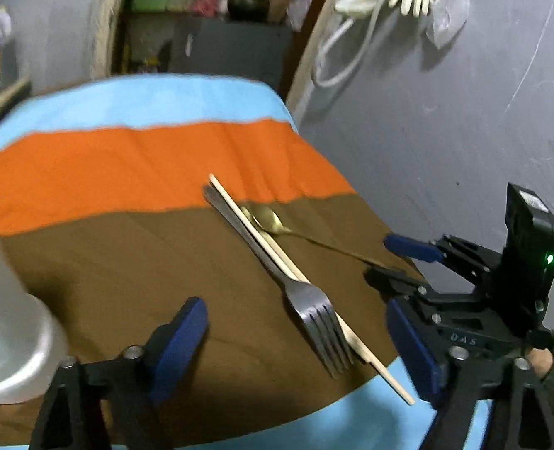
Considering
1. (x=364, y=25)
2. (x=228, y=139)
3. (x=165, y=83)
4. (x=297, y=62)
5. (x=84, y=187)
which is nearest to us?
(x=84, y=187)

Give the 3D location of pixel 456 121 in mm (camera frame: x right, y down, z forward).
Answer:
(482, -289, 525)

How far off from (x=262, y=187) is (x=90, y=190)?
0.543ft

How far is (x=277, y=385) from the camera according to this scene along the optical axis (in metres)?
0.121

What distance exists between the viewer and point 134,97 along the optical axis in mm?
293

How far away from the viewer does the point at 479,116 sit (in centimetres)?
45.9

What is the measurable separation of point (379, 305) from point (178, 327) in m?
0.155

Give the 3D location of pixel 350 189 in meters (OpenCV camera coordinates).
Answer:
(0.088, -0.043, 0.297)

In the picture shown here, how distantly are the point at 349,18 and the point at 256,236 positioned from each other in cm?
80.9

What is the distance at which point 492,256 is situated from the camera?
185mm

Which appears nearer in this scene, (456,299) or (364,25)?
(456,299)

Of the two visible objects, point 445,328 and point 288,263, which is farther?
point 288,263

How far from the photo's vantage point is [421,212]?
2.251 ft

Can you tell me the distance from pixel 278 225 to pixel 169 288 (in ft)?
0.328

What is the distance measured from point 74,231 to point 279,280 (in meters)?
0.162

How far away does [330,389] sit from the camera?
12.7 cm

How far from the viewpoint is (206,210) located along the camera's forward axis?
202mm

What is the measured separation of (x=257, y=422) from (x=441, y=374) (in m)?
0.093

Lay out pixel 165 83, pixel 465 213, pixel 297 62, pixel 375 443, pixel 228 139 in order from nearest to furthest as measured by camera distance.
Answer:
1. pixel 375 443
2. pixel 228 139
3. pixel 165 83
4. pixel 465 213
5. pixel 297 62

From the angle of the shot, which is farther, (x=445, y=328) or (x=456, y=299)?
(x=456, y=299)

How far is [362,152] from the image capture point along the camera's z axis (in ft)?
2.760

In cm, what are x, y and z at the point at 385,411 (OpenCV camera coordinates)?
(6.8, 12.0, 12.0)

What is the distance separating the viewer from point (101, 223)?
16.1cm
